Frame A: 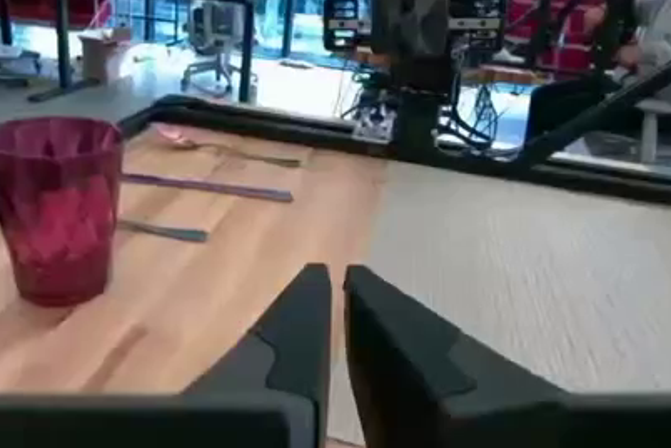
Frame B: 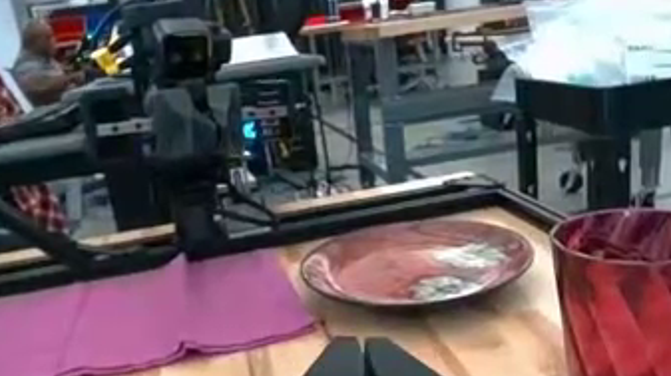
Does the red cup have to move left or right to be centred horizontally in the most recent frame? left
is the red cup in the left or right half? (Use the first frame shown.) left
